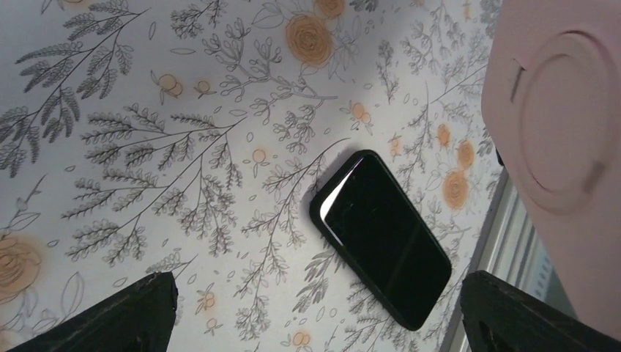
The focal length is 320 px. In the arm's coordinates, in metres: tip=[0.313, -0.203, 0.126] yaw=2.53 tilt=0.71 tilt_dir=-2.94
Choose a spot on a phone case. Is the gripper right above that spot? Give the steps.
Phone case: pixel (332, 182)
Going straight down, the gripper lands at: (221, 240)
Gap right in the image ≈ 0.080 m
Gap up in the image ≈ 0.036 m
Image right, in the arm's axes = (cos(yaw), sin(yaw)) = (cos(2.53), sin(2.53)) = (-0.819, 0.574)
Image up, in the arm's axes = (-sin(yaw), cos(yaw)) = (-0.574, -0.819)
Move = gap right × image right + gap up × image up = 0.080 × (-0.819, 0.574) + 0.036 × (-0.574, -0.819) = (-0.086, 0.016) m
Goal = tip + move = (0.313, -0.203) + (-0.086, 0.016) = (0.227, -0.187) m
Length of the move = √((-0.086)² + 0.016²) = 0.087 m
Lined up (within 0.02 m)? 0.087 ≥ 0.02, so no
